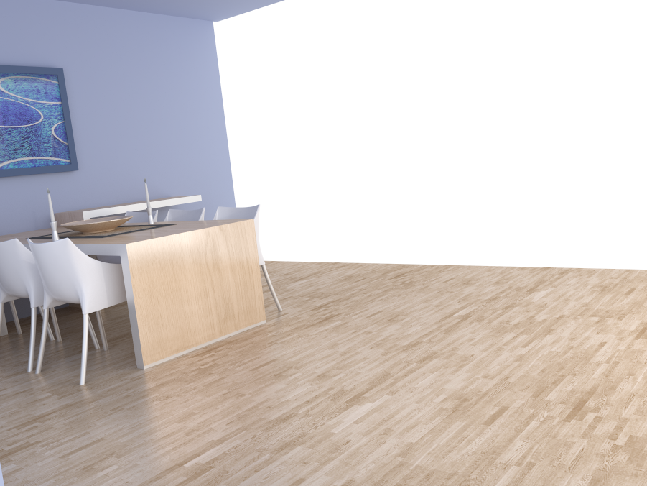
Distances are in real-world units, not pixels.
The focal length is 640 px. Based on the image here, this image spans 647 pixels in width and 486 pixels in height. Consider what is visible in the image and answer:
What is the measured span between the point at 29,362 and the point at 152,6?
3.82 m

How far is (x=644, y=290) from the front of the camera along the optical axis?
413 cm

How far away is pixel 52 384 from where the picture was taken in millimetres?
3511

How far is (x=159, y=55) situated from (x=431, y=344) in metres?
4.51

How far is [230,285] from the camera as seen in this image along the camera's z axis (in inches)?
162

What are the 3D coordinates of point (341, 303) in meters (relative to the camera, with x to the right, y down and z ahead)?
(0.13, 0.45, 4.69)

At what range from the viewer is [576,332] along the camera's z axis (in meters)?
3.43

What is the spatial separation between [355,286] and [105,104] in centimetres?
296

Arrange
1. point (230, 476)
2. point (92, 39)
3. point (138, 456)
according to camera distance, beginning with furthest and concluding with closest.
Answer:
point (92, 39) → point (138, 456) → point (230, 476)

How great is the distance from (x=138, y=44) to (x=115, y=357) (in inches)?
143

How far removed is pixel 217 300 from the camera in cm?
402

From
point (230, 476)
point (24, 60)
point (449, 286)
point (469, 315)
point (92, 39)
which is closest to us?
point (230, 476)

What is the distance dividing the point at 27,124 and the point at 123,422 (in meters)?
3.49

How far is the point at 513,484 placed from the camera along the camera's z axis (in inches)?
78.4

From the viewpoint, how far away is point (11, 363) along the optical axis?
403 centimetres

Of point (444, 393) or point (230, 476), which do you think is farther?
point (444, 393)

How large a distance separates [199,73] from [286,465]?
548 cm

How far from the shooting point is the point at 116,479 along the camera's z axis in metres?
2.31

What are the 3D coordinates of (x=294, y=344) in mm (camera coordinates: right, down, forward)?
(-170, 601, 3767)

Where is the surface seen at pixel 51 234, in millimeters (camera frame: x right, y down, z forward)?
(-2018, -61, 4732)

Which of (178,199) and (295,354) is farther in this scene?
(178,199)

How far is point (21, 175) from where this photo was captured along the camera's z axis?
534cm
